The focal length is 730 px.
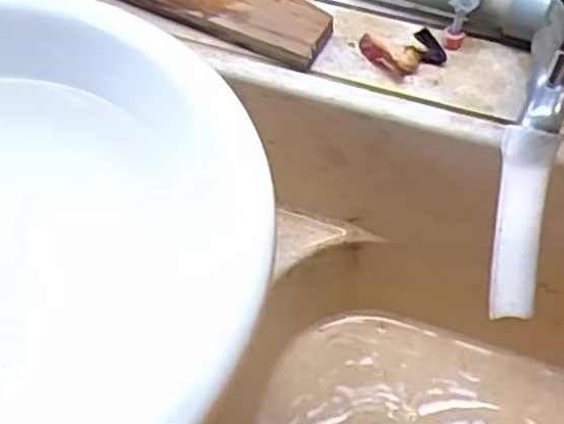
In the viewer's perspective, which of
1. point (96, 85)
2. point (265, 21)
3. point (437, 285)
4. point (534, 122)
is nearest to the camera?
point (534, 122)

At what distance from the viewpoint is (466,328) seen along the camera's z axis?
497mm

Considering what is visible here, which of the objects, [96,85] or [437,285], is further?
[437,285]

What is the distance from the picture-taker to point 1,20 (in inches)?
16.25

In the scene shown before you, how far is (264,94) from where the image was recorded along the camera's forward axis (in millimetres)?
387

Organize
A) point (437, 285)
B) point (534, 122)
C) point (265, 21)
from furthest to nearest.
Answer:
point (437, 285) → point (265, 21) → point (534, 122)

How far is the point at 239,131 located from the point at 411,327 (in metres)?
0.20

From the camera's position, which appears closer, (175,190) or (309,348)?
(175,190)

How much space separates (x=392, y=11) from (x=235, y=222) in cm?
14.9

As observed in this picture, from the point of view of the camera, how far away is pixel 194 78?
1.279 ft

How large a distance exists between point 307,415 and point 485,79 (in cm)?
25.3

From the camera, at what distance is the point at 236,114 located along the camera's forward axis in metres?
0.39

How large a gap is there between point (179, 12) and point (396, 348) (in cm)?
27.1

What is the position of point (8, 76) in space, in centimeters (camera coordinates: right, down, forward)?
(-16.3, -8.1, 43.5)

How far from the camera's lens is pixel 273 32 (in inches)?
14.90

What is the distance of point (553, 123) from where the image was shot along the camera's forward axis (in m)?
0.30

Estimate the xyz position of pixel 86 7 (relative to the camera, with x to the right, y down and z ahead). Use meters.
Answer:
(-0.109, -0.114, 0.402)

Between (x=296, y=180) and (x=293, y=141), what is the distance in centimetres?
3.4

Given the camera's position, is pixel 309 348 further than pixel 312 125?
Yes

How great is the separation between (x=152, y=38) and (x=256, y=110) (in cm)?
6.9

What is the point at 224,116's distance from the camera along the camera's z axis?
395 millimetres

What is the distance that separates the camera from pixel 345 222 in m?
0.45

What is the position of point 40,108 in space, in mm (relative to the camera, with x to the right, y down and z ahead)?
(-147, -63, 443)
